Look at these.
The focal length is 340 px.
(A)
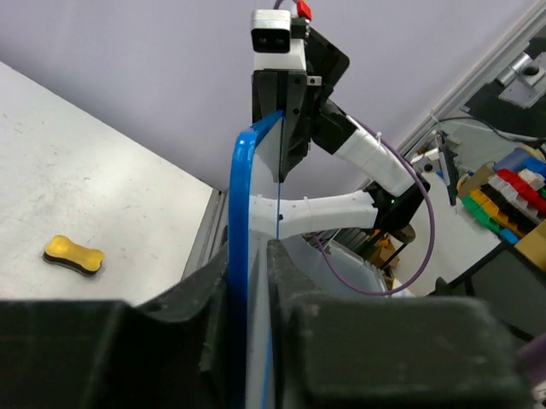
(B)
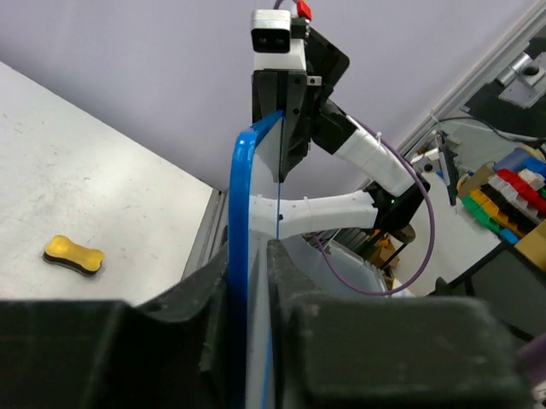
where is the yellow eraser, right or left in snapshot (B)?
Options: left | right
left
